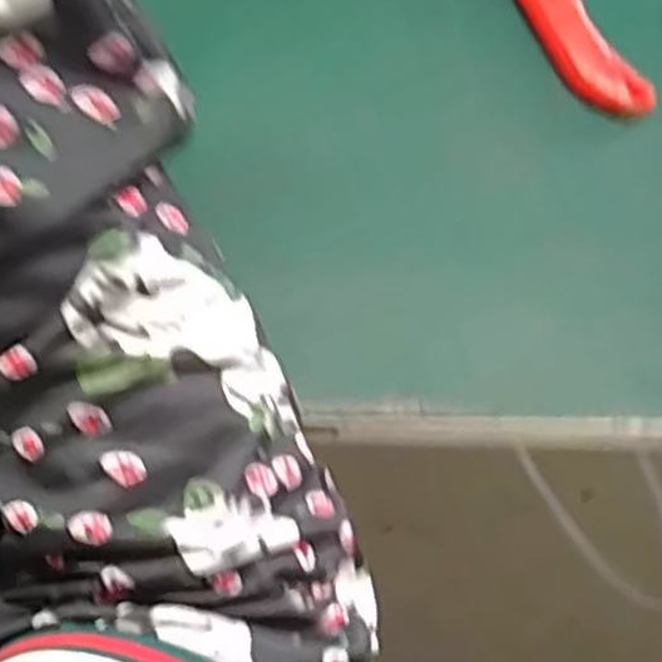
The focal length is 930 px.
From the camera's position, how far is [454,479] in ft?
3.437

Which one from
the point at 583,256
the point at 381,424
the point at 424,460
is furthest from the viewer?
the point at 424,460

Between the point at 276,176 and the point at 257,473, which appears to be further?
the point at 276,176

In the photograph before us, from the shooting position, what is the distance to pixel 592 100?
1.315 ft

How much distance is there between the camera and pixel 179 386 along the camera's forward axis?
0.199m

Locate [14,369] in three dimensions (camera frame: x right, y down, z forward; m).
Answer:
(-0.066, 0.008, 0.189)

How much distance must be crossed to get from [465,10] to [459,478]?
69.9 centimetres

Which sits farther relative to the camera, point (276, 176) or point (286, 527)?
point (276, 176)

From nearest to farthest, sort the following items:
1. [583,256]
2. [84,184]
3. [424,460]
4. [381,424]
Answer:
[84,184] < [381,424] < [583,256] < [424,460]

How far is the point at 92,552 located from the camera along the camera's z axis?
19.7 centimetres

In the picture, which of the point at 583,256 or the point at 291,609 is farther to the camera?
the point at 583,256

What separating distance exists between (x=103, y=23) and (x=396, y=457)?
878mm

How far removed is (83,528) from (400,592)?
899 millimetres

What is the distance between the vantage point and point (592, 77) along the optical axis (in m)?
0.399

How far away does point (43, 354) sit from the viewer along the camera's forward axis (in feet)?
0.618

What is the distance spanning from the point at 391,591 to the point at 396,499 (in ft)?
0.351

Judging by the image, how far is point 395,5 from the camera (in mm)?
424

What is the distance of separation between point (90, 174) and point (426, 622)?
0.935 meters

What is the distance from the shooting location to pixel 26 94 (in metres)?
0.185

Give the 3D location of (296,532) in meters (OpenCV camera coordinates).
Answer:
(-0.008, 0.046, 0.208)

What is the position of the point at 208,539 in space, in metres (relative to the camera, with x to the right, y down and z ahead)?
(-0.027, 0.045, 0.196)

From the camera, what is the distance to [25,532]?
200 millimetres

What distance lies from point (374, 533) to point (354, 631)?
0.849 metres
